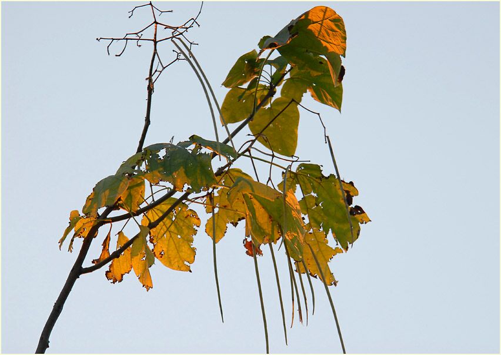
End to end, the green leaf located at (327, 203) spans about 0.2 m.
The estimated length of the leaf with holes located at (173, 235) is 0.2 m.
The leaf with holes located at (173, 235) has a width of 0.1 m.
